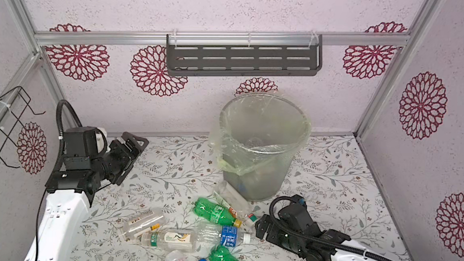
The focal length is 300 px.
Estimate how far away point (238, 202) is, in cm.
101.7
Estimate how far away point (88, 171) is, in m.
0.58
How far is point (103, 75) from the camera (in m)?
1.07
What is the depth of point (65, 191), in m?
0.54
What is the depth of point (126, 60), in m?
1.02
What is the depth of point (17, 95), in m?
0.84
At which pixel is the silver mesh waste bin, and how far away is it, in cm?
(261, 138), 101.4 cm
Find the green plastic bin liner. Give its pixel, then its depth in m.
(252, 133), 0.991 m
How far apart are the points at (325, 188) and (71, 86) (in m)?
0.99
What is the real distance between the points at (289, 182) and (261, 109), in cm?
29.3
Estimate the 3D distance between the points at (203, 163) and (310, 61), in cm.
51.2
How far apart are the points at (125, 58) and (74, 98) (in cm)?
27.5
